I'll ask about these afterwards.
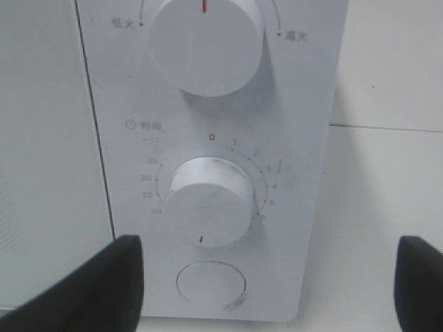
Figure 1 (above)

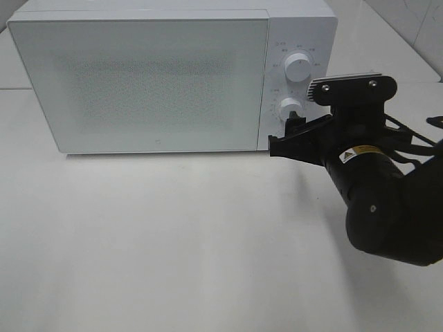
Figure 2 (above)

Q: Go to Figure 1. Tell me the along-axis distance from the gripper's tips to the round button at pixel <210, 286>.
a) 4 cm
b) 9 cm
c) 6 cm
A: b
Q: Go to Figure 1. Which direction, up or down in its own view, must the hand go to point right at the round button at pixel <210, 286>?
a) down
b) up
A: a
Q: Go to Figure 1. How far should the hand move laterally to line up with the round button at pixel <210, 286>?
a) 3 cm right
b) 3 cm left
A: b
